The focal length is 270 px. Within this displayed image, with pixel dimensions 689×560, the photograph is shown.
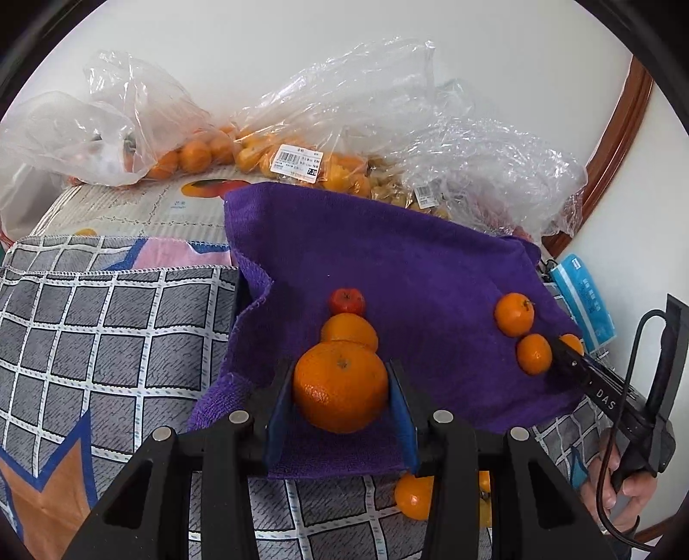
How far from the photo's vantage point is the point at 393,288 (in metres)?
0.215

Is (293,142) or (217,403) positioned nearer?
(217,403)

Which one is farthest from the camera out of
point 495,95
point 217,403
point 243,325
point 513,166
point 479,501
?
point 495,95

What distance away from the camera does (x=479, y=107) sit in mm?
298

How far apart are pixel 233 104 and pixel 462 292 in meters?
0.366

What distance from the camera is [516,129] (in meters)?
0.207

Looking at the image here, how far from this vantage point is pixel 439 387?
16.8 cm

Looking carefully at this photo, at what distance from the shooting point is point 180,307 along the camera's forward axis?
0.480ft

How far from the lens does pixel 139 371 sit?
0.116 meters

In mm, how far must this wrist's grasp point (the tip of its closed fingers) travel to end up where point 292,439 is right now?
46

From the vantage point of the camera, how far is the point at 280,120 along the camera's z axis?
0.248 meters

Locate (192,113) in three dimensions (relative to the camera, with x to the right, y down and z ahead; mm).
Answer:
(-151, -190, 191)

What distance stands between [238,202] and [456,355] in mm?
203

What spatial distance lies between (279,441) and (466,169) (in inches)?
12.89

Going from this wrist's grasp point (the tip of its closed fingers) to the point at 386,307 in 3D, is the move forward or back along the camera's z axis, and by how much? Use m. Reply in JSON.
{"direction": "forward", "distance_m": 0.069}

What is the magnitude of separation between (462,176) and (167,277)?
322 millimetres

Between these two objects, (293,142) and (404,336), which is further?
(293,142)

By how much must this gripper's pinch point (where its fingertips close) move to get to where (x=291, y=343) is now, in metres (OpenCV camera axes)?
(-0.029, -0.008, 0.027)

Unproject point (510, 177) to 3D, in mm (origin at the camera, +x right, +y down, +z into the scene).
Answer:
(214, -152, 256)

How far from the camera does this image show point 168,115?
150 millimetres

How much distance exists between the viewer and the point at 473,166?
0.263 m

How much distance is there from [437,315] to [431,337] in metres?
0.025

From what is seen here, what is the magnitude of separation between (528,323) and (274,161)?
31.2 centimetres

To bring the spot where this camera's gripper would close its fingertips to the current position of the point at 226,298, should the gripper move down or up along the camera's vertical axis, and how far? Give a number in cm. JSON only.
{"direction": "up", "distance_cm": 3.5}

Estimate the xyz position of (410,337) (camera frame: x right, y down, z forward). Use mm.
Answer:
(51, 28, 188)

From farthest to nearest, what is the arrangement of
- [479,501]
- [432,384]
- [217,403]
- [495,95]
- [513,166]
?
[495,95]
[513,166]
[432,384]
[217,403]
[479,501]

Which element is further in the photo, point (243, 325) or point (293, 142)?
point (293, 142)
